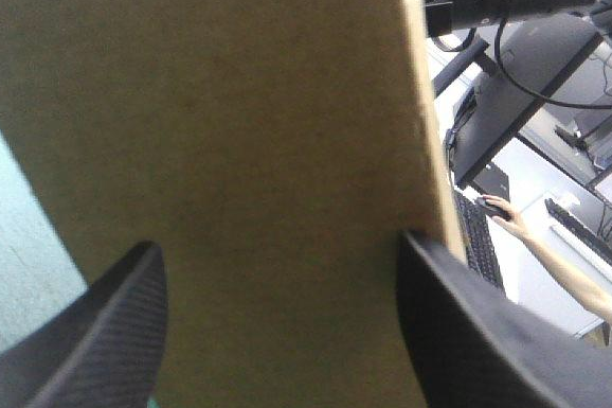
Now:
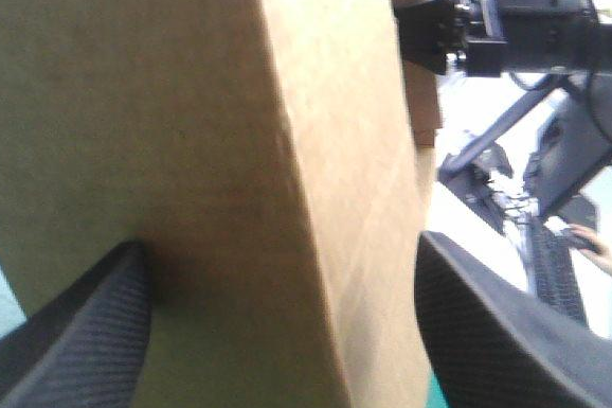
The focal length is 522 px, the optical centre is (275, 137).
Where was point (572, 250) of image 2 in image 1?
[487, 217]
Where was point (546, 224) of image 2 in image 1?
[464, 192]
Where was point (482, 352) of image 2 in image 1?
on the gripper
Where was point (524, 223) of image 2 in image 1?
hidden
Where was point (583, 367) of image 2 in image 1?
on the gripper
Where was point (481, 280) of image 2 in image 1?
on the gripper
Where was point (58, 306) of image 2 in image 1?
on the gripper
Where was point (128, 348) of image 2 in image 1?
on the gripper
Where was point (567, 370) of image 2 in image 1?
on the gripper
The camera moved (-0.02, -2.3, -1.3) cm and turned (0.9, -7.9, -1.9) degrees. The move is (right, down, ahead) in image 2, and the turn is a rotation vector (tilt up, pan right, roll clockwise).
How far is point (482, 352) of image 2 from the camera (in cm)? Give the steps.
Same point in image 1: it moves with the camera, so can't triangulate
Estimated depth: about 8.5 cm
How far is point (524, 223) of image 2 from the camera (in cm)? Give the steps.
Same point in image 1: hidden, so can't triangulate
Estimated depth: about 117.7 cm
